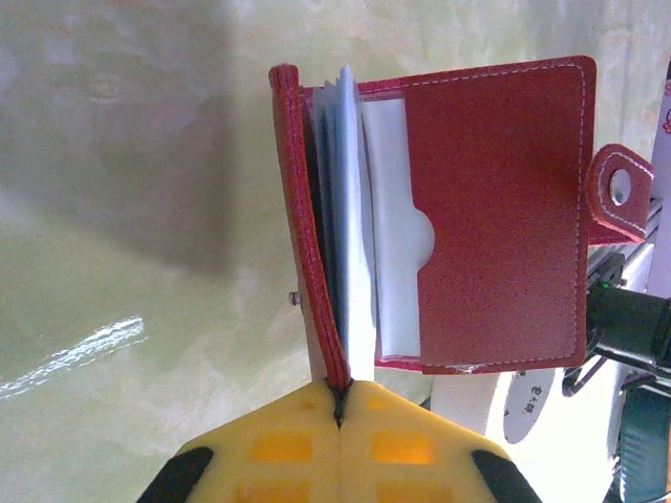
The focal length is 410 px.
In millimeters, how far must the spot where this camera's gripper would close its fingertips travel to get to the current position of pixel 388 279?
52

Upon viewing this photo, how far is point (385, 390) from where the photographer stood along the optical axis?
87mm

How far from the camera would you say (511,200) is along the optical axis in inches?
5.15

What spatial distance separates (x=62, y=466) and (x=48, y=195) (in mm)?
74

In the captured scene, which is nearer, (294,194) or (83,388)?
(294,194)

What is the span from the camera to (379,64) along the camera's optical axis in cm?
16.2

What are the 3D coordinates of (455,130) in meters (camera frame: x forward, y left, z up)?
(0.128, -0.037, 0.038)

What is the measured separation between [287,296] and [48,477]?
0.086 m

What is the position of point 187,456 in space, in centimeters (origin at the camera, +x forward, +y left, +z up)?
(6.1, 2.2, -3.1)

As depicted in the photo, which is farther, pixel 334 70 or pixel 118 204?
pixel 334 70

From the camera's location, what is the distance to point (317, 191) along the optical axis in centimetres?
9.6

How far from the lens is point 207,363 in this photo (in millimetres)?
136

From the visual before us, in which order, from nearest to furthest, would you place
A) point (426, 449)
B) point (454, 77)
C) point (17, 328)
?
point (426, 449) → point (17, 328) → point (454, 77)

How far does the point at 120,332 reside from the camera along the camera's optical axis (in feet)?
0.377

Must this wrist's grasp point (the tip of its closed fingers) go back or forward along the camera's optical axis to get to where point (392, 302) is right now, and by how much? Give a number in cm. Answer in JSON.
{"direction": "forward", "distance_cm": 4.7}

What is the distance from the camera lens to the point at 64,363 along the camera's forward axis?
10.7 centimetres

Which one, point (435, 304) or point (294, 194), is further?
point (435, 304)

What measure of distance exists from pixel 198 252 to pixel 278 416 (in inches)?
2.67

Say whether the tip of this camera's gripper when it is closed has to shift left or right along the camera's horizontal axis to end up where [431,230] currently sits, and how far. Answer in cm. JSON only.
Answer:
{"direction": "right", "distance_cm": 3.0}

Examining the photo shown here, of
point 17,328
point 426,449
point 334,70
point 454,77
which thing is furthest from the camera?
point 334,70

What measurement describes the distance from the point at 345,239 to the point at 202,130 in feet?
0.194

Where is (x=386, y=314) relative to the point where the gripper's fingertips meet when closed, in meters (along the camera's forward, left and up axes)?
(0.048, -0.016, 0.008)

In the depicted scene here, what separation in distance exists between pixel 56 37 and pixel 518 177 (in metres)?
0.129

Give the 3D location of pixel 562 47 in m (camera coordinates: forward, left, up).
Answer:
(0.272, -0.151, 0.136)

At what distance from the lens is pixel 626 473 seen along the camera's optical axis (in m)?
0.719

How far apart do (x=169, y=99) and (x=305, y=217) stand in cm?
6.4

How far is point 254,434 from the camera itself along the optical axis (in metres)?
0.069
